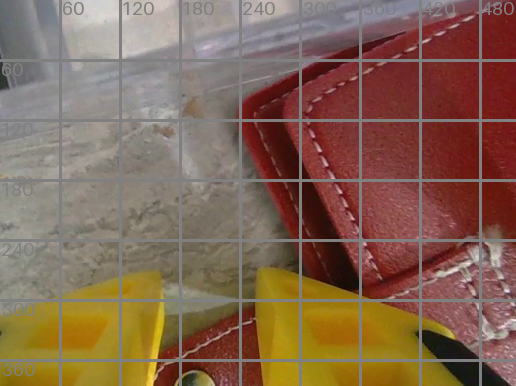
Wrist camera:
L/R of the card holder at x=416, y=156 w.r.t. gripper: right
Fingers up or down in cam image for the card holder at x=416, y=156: up
